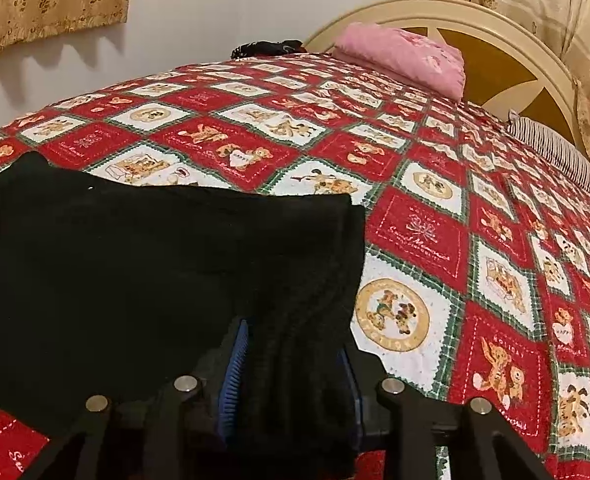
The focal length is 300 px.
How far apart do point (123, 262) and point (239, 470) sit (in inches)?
4.22

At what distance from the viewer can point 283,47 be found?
137.9cm

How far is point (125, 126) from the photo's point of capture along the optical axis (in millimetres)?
305

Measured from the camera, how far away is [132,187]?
17.0 cm

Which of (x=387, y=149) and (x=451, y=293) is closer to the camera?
(x=451, y=293)

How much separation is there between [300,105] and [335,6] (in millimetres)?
1417

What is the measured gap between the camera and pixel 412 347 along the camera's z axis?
15.9 centimetres

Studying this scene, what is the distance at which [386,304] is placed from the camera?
18.0 cm

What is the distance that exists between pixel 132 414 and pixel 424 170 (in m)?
0.36

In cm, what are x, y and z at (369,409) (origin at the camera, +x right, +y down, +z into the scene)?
(2.0, 4.3, 6.7)

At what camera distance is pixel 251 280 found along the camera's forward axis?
13.3 cm

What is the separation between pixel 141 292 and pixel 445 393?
0.554 ft

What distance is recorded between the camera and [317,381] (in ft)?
0.34

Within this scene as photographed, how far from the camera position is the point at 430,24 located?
1.15 meters

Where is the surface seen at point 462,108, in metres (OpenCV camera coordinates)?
(0.649, -0.509, 0.960)

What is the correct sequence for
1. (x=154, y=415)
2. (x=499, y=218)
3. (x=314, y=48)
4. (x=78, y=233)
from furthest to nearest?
(x=314, y=48) > (x=499, y=218) > (x=78, y=233) > (x=154, y=415)

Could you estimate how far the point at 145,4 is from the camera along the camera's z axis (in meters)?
0.97

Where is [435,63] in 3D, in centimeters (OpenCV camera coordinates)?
(57.6, -72.3, 98.2)

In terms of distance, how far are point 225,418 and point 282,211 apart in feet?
0.38

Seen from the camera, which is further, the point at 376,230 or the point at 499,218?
the point at 499,218

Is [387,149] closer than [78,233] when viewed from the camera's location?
No

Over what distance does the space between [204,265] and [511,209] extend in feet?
1.38

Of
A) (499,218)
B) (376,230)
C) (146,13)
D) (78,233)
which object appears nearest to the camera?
(78,233)
